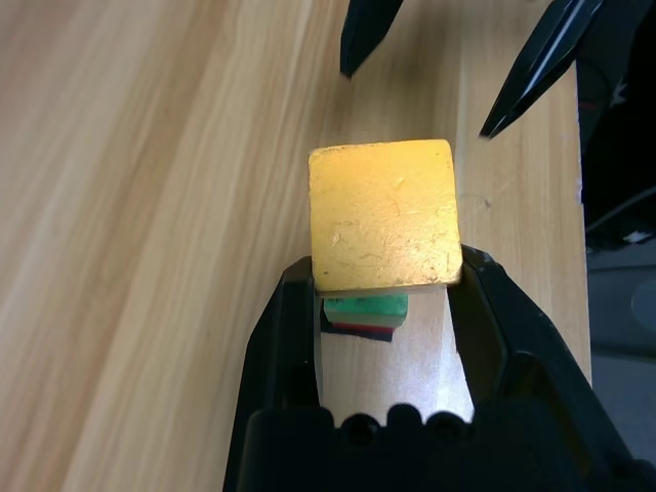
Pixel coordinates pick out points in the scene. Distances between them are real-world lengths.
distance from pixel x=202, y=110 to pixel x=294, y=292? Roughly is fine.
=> 290 millimeters.
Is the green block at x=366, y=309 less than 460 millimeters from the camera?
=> Yes.
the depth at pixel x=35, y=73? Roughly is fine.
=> 360 millimeters.
